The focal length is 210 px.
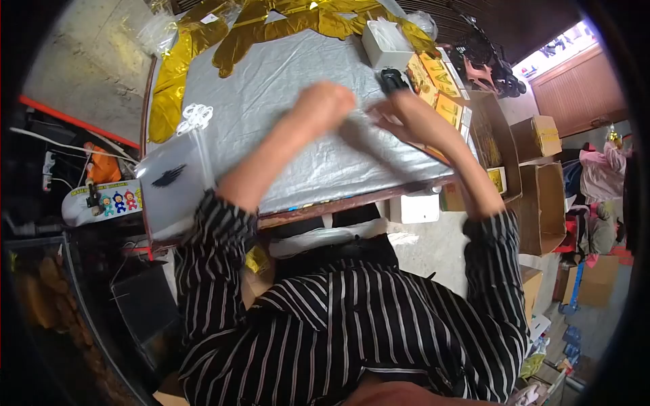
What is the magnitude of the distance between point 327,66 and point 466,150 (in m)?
0.378

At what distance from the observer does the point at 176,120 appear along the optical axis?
1.333 feet

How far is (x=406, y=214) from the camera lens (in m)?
0.971

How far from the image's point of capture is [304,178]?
0.420m

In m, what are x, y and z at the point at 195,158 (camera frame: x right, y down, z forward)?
(-0.272, -0.096, 0.389)

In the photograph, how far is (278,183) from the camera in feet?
1.372

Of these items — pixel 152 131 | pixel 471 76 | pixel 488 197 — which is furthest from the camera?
pixel 471 76

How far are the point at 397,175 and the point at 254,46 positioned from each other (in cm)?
50.1

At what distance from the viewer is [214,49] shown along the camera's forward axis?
16.94 inches

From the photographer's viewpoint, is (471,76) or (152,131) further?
(471,76)

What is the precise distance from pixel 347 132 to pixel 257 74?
0.271m

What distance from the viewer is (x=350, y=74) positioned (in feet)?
1.422

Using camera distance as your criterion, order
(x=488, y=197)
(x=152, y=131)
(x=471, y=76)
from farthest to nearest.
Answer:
(x=471, y=76) > (x=152, y=131) > (x=488, y=197)

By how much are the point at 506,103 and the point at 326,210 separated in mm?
1818

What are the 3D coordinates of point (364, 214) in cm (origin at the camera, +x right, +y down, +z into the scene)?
(13.5, 3.6, 62.9)

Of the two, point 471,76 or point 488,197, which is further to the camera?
point 471,76

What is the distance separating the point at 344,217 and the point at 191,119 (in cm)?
51.7

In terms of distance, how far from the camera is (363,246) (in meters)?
0.482

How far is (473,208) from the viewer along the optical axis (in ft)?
0.910

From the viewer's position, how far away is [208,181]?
39.3 centimetres

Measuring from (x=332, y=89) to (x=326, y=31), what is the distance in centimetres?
34.6

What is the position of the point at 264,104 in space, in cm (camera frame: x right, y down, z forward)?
(-12.6, -22.3, 42.6)
